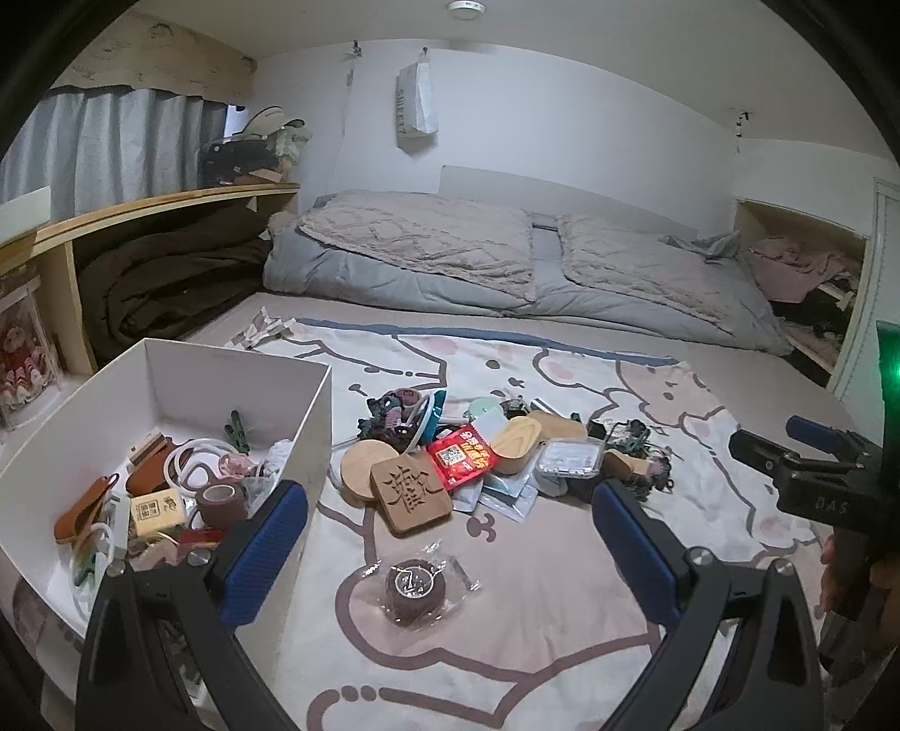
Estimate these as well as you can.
- Looking at the picture, what's the actual width of the red packet in cm? Round it. Answer in a sentence.
- The width across the red packet works out to 6 cm.
- Is it the cartoon-print blanket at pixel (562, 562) or the carved wooden tile that's farther from the camera? Answer in a sentence.
- In this photo, of the cartoon-print blanket and the carved wooden tile, the more distant one is the carved wooden tile.
- I want to know how far the red packet is from the camera. Measure in cm. Round it. Tell me briefly.
- The red packet sits 36 cm from the camera.
